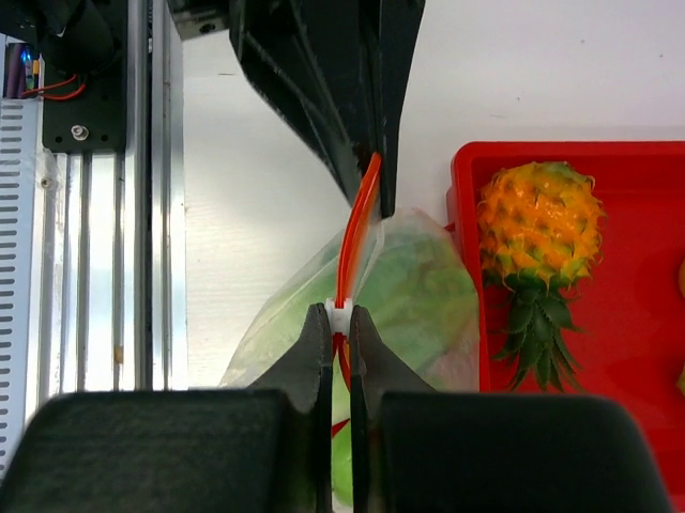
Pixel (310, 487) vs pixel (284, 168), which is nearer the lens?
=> pixel (310, 487)
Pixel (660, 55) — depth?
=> 45.9 cm
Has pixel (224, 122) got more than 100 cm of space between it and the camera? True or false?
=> false
